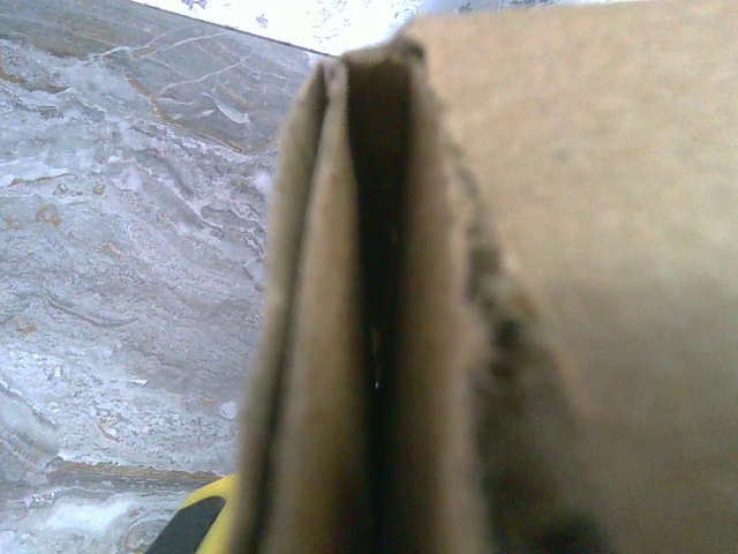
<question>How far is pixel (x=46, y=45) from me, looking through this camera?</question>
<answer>Approximately 336 mm.</answer>
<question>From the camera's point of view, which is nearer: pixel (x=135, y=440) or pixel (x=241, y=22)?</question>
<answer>Closer: pixel (x=135, y=440)</answer>
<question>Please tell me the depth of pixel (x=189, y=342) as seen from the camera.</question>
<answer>Close to 277 mm.</answer>
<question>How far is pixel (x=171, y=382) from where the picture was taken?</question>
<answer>I'd estimate 264 mm.</answer>
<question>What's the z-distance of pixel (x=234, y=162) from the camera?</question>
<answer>It's about 347 mm away.</answer>
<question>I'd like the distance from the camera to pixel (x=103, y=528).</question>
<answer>223 mm, roughly.</answer>
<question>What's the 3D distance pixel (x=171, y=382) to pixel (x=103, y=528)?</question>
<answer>They're about 77 mm apart.</answer>
